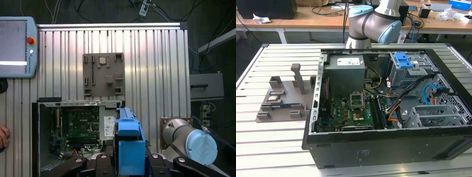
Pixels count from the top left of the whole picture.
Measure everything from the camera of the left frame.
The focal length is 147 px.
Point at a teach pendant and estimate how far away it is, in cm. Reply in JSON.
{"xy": [16, 45], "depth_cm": 70.4}
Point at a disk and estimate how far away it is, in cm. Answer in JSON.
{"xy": [129, 138], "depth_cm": 12.3}
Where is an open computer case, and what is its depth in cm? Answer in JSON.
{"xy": [48, 111], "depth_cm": 69.0}
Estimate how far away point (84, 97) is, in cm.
73.6
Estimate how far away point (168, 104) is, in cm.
74.8
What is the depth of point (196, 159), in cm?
51.0
